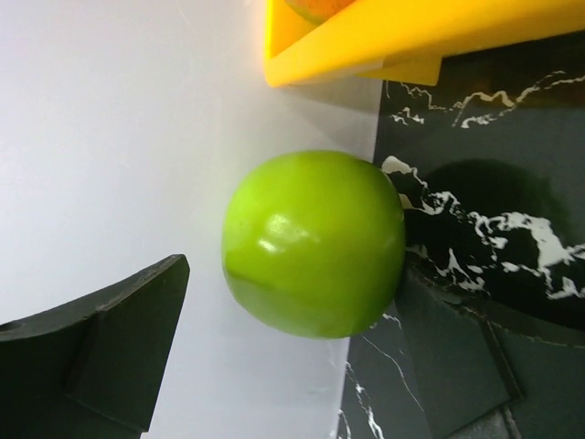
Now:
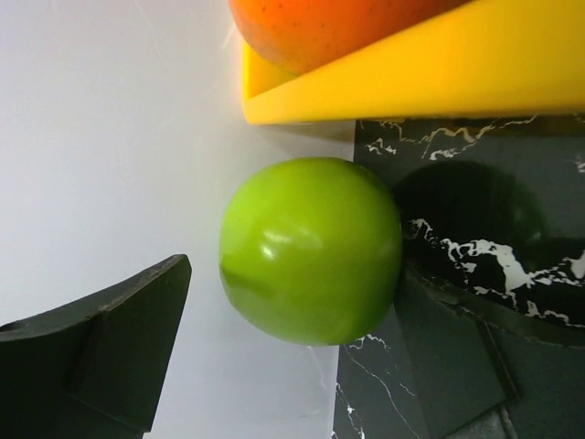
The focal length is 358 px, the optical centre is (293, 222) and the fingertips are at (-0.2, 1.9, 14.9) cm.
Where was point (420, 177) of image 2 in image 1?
[448, 152]
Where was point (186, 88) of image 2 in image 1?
[205, 45]
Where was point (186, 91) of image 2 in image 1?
[205, 48]
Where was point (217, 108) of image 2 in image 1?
[237, 68]
